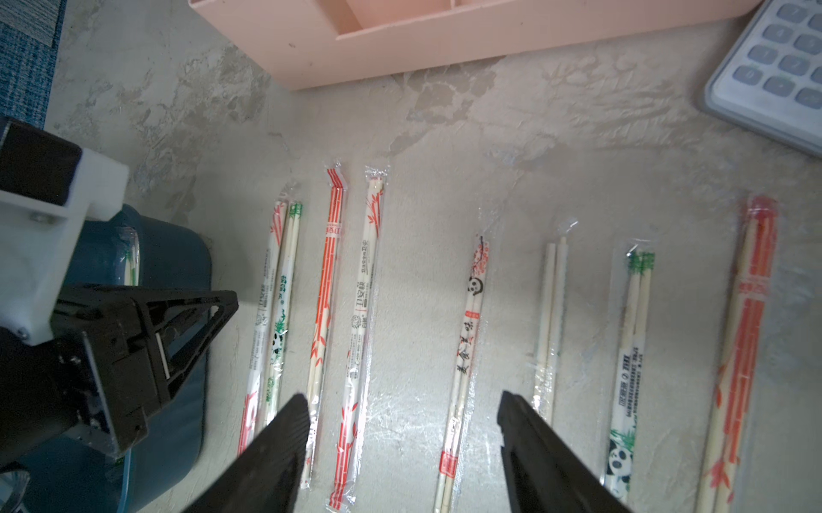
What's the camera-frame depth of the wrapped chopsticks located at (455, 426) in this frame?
7.7 inches.
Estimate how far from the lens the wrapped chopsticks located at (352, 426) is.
8.7 inches.
